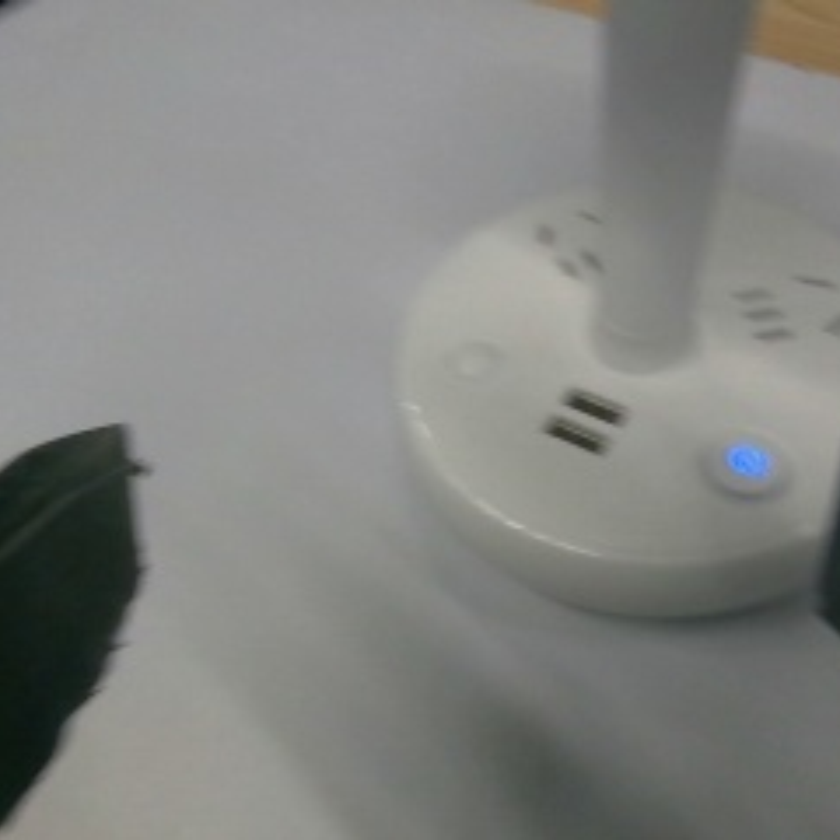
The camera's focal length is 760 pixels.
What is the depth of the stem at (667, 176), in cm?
13.4
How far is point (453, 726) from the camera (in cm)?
16.0
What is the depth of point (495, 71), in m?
0.305
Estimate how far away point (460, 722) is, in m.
0.160
